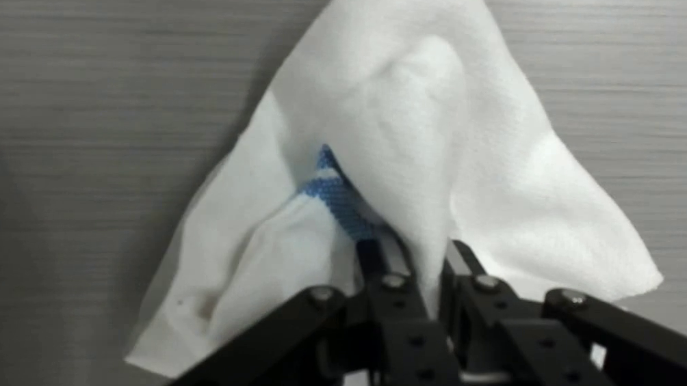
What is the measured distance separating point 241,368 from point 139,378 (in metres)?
0.12

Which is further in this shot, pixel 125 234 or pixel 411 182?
pixel 125 234

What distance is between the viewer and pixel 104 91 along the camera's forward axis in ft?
0.55

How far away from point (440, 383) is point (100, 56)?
0.15 m

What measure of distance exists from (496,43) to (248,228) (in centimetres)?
9.8

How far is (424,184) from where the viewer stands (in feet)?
0.47

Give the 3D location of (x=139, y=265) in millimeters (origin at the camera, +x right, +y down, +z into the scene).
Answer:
(-76, 27, 182)

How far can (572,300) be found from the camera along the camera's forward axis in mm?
123

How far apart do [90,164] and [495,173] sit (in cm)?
13.8

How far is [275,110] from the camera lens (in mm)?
165

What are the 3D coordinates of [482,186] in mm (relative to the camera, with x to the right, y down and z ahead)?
(45, -2, 167)

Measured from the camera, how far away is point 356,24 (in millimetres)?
151

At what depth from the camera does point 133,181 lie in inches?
6.92

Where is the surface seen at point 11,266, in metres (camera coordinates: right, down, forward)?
(-0.121, 0.027, 0.176)

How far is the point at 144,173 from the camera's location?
0.18m

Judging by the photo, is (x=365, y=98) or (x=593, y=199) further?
(x=593, y=199)

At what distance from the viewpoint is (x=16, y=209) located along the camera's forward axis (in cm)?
17.2

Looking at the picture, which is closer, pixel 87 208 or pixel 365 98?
pixel 365 98

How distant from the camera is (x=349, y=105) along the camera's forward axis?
149mm

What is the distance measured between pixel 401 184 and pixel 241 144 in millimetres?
56

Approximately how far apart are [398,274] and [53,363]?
0.467 ft
